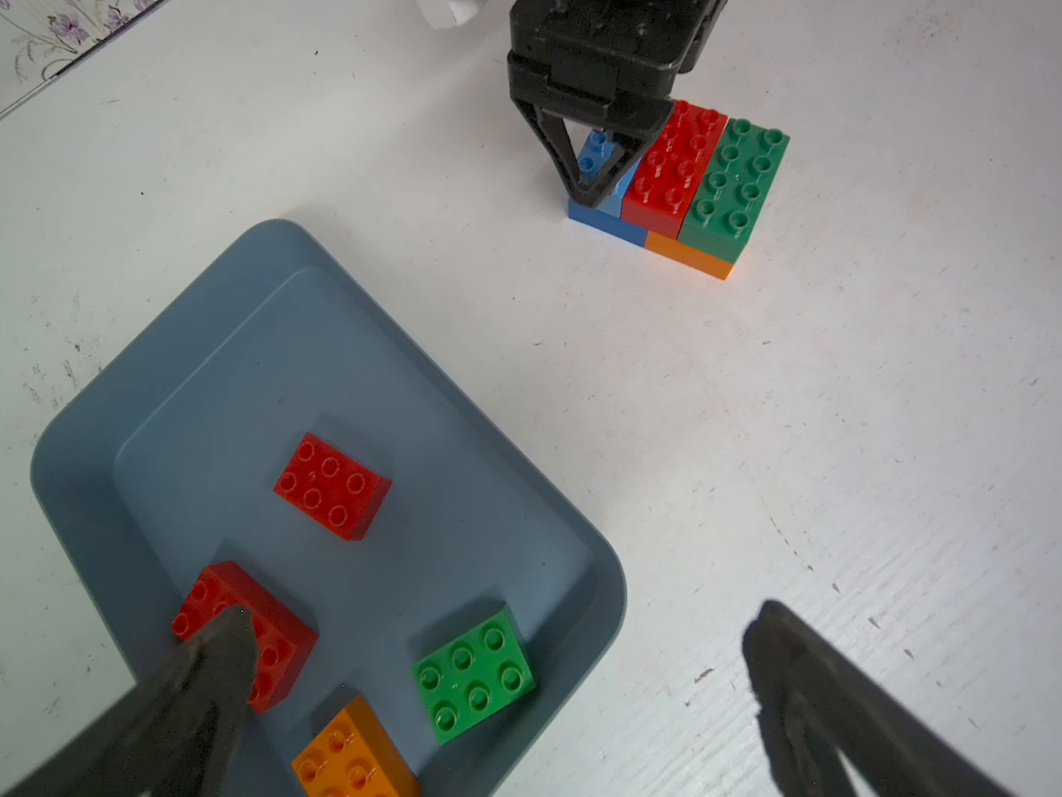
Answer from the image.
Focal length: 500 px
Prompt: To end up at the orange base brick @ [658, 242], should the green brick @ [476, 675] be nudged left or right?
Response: right

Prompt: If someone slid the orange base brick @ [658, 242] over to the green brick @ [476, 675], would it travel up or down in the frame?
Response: down

